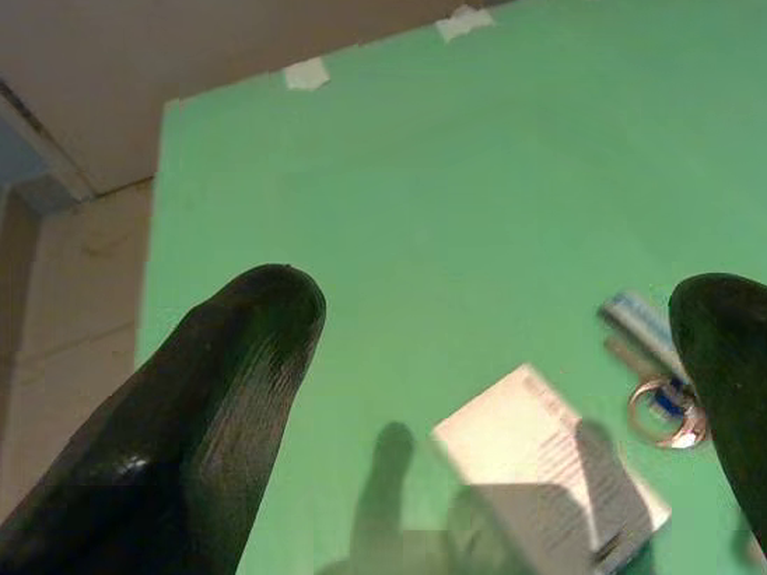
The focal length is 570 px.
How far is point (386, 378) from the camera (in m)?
0.25
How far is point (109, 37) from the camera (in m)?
0.93
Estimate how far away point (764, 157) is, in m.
0.31
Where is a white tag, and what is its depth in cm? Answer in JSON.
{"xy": [546, 458], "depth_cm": 21.6}
